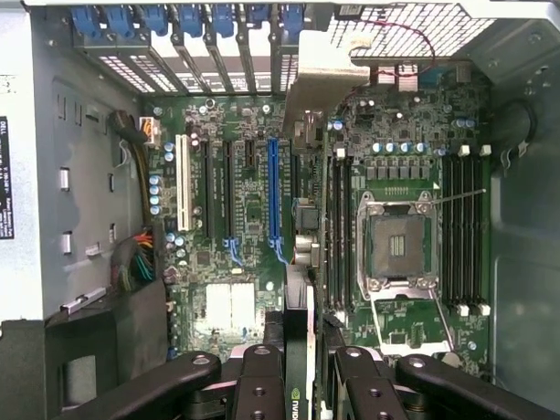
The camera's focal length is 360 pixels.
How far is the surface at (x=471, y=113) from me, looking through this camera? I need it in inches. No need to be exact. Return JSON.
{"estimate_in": 13}
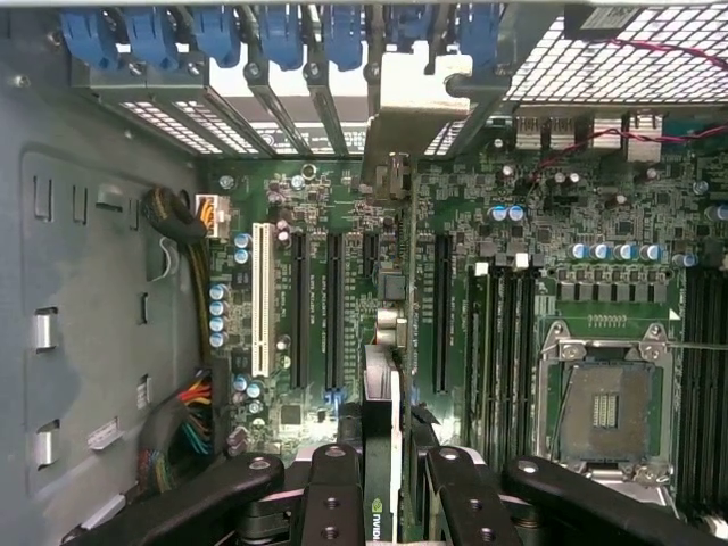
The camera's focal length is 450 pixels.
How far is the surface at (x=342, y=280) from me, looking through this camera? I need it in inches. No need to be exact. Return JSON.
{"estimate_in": 10}
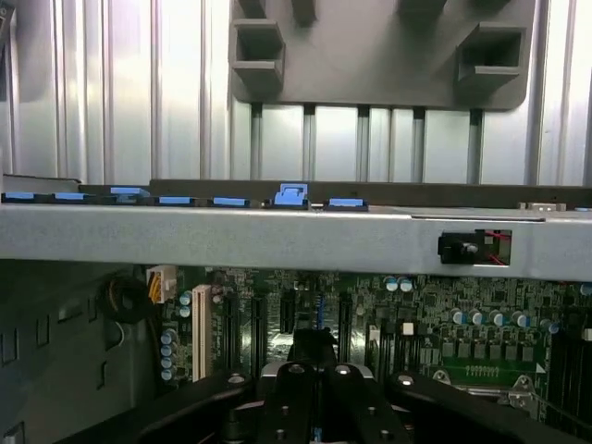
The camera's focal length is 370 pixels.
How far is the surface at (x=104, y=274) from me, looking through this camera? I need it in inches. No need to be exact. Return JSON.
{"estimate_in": 8}
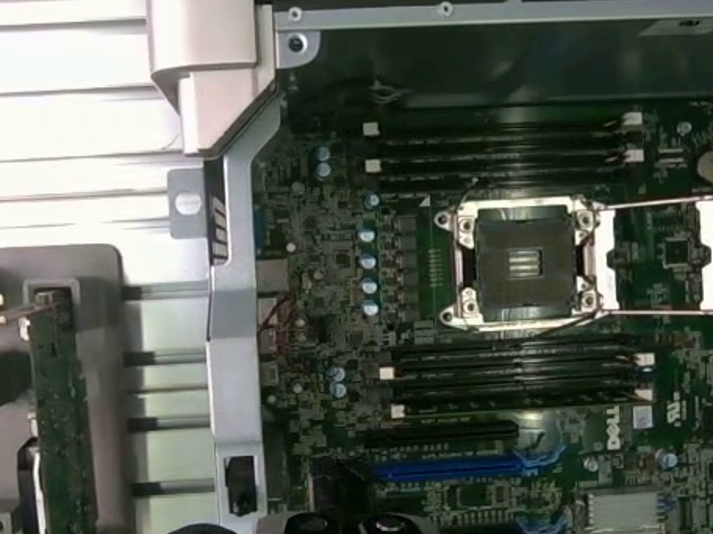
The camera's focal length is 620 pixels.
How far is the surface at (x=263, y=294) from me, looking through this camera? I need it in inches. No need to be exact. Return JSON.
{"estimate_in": 13}
